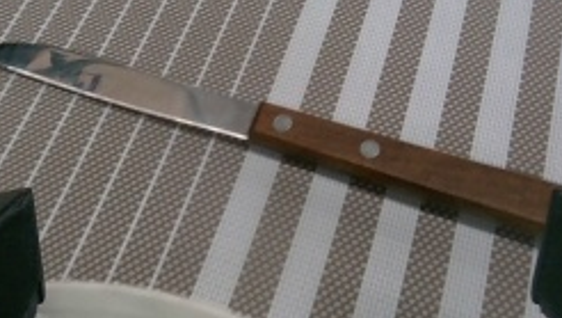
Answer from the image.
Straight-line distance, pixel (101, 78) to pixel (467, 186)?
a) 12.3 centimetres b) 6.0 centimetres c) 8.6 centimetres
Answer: a) 12.3 centimetres
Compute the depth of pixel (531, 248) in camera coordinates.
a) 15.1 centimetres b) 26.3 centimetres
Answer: a) 15.1 centimetres
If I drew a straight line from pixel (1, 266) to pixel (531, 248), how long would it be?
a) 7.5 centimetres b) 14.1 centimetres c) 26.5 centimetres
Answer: b) 14.1 centimetres
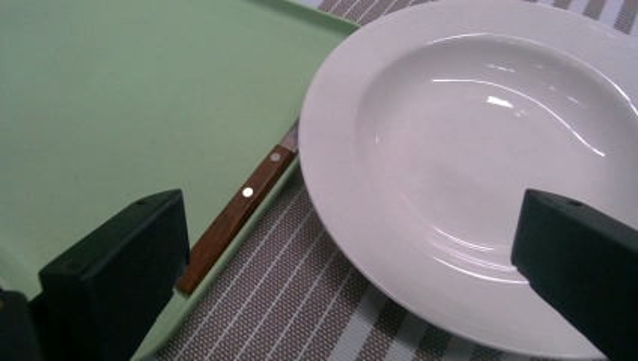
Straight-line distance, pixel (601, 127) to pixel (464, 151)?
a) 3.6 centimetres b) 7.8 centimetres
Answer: b) 7.8 centimetres
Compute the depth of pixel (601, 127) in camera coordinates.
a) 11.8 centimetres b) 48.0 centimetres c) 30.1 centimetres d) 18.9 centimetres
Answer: d) 18.9 centimetres
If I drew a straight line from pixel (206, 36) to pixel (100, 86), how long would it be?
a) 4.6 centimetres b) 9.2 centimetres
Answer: b) 9.2 centimetres
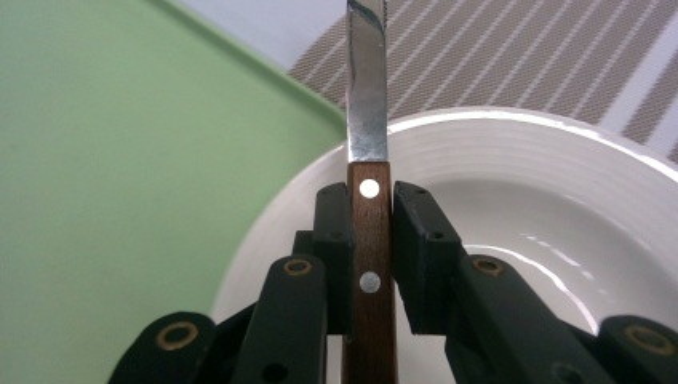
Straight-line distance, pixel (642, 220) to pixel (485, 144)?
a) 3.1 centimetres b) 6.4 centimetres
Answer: b) 6.4 centimetres
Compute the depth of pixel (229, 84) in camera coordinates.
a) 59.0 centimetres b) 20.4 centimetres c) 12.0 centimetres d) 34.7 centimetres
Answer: b) 20.4 centimetres
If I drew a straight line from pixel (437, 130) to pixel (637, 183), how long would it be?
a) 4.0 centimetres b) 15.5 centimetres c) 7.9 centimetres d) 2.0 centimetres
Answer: c) 7.9 centimetres
